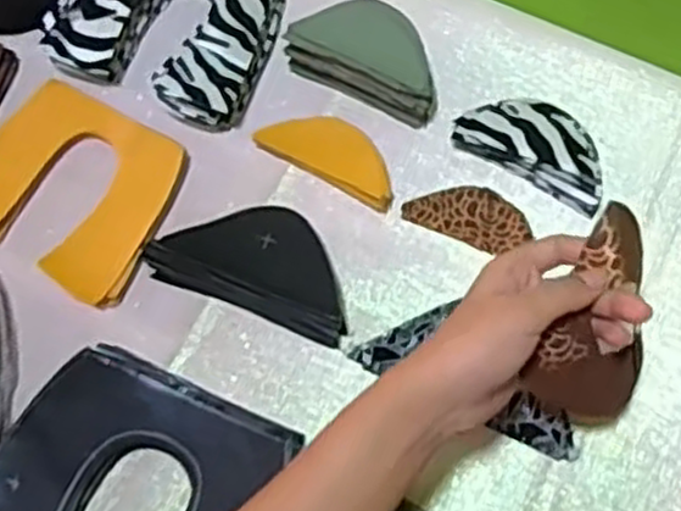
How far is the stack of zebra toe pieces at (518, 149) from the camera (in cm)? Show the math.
Edges: (454, 118), (603, 197)
Physical size ≈ 12.4 cm
Size in pixels = √((603 − 454)² + (197 − 118)²) = 169 px
Focal length ≈ 870 px
Depth = focal length × physical size ÷ size in pixels = 870 × 12.4 ÷ 169 = 63.8 cm
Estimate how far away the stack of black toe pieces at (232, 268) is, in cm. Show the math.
Edges: (142, 252), (347, 332)
Physical size ≈ 15.3 cm
Size in pixels = √((347 − 142)² + (332 − 252)²) = 220 px
Depth = focal length × physical size ÷ size in pixels = 870 × 15.3 ÷ 220 = 60.5 cm
